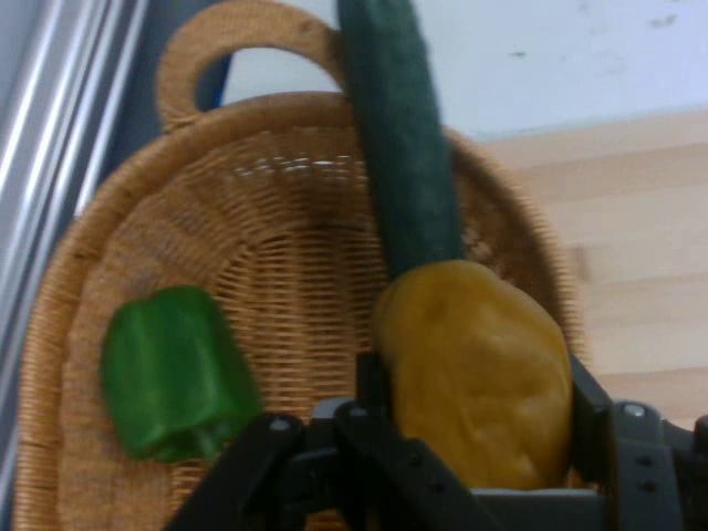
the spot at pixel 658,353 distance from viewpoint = 33.8 cm.
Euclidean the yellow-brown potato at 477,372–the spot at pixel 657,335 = 22.6 cm.
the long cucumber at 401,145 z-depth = 27.3 cm.
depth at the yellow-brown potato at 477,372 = 15.1 cm.
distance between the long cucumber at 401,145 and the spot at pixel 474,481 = 16.1 cm.
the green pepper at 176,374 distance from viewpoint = 31.7 cm.
